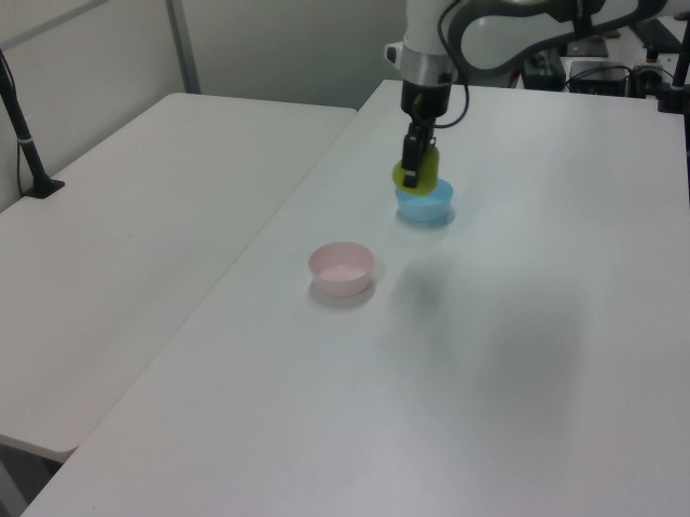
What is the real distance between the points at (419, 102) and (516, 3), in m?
0.220
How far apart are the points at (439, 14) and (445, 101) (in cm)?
14.0
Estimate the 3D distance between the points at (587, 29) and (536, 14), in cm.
6.4
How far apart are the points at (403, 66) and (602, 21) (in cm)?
28.9
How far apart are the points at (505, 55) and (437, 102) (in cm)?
17.8
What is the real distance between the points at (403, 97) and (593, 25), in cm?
30.2
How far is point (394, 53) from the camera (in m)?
1.008
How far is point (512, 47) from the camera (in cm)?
81.8
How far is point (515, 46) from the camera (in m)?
0.817
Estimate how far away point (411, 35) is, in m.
0.942
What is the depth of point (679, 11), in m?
0.804
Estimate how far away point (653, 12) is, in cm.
78.2
